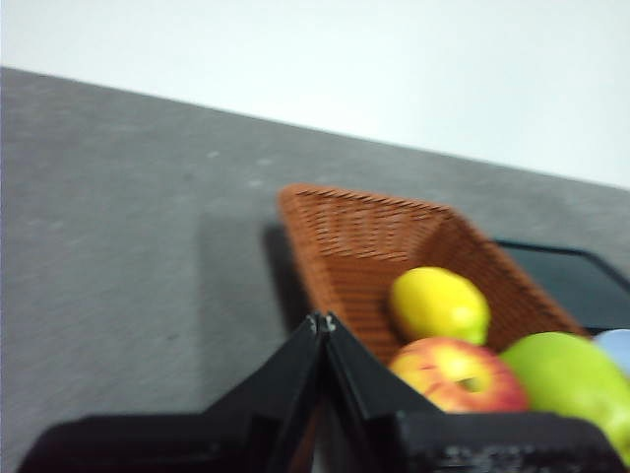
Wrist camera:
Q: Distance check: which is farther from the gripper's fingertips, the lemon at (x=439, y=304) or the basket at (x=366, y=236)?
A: The basket.
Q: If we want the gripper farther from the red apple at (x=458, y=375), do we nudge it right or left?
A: Left.
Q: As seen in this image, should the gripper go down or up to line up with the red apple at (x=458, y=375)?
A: Down.
